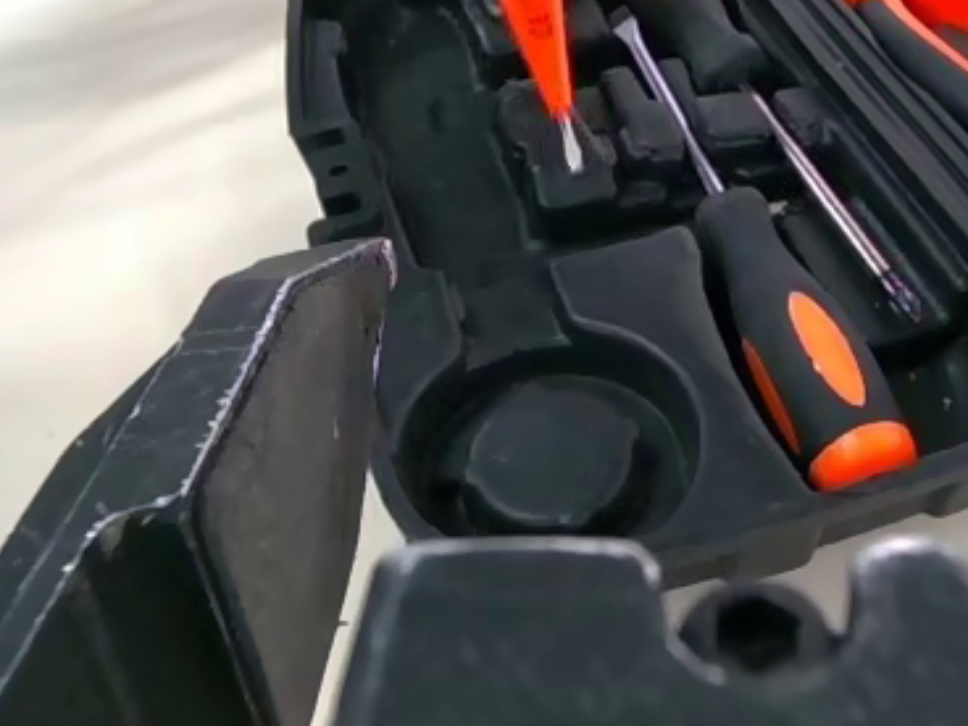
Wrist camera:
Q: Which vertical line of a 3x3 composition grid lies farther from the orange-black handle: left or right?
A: left
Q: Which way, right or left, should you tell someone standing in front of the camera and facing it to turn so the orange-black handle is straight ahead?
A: left
